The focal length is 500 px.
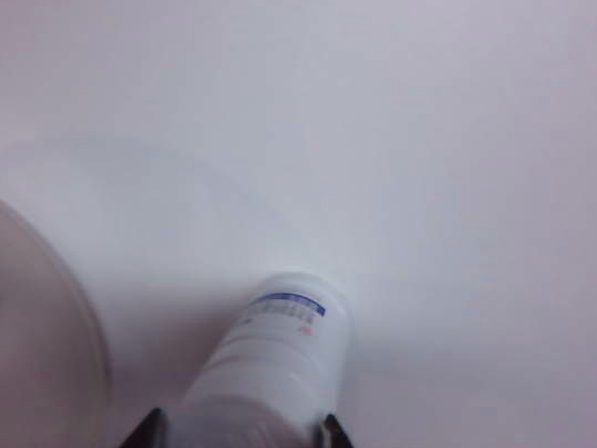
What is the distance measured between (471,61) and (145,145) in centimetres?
10.6

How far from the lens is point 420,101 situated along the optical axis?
0.512 feet

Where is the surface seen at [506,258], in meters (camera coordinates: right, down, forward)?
(0.067, 0.011, 0.164)

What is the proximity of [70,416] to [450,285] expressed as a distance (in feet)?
0.474

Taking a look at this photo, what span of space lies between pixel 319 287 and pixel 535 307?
0.070 meters

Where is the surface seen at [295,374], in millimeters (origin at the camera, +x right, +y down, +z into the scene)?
(-1, 33, 111)

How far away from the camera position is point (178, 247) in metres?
0.172

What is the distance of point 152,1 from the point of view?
15.6 cm

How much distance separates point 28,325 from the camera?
7.10 inches

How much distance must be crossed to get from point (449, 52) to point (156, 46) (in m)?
0.091

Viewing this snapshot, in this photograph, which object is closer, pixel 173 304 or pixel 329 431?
pixel 329 431

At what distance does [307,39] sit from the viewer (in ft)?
0.508

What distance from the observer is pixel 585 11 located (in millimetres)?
148

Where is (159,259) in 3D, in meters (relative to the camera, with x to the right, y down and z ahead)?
(-0.048, 0.012, 0.173)

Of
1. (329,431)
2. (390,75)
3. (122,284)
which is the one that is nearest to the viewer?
(329,431)

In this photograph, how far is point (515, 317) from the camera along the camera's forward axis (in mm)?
168

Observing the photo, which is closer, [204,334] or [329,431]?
[329,431]

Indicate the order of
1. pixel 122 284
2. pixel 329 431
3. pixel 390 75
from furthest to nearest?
pixel 122 284 → pixel 390 75 → pixel 329 431

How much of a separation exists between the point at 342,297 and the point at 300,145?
0.173 feet

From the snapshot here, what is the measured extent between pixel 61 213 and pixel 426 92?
12.7cm

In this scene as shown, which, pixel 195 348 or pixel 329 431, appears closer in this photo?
pixel 329 431

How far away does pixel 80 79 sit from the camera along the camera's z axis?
0.533 ft

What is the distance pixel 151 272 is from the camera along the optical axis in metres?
0.174
